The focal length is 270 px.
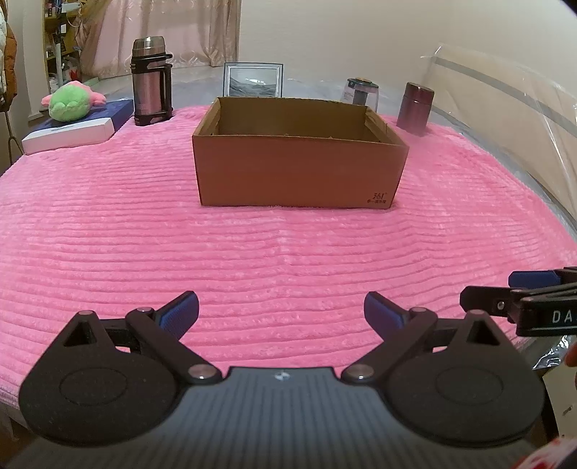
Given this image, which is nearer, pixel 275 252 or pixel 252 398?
pixel 252 398

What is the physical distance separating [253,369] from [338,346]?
0.760ft

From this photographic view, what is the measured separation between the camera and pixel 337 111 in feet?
1.75

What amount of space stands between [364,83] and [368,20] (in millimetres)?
916

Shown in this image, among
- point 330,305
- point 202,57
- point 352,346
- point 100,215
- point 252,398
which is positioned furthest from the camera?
point 202,57

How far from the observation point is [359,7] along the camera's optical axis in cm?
110.7

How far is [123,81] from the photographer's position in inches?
65.27

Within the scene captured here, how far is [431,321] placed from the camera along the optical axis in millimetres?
81

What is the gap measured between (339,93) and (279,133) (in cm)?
81.0

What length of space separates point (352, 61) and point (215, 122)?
128.1 centimetres

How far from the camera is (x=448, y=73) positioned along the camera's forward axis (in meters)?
1.23

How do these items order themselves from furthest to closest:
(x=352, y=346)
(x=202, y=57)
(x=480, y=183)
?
(x=202, y=57) > (x=480, y=183) > (x=352, y=346)

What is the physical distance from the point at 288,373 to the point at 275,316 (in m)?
0.24

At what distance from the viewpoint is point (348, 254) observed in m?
0.38

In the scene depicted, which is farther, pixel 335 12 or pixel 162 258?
pixel 335 12

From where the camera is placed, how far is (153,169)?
0.52 meters

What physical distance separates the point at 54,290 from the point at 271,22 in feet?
4.91

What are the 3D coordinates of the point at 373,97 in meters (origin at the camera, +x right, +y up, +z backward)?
(0.287, 0.410, -0.741)

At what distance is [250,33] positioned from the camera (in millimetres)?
1162

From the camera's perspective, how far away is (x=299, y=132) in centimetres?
56.8

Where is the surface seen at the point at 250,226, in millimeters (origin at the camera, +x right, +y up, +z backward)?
(-48, 4, -404)

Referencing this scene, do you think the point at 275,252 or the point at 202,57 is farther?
the point at 202,57

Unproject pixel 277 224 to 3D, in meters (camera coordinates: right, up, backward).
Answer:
(-0.007, 0.007, -0.408)
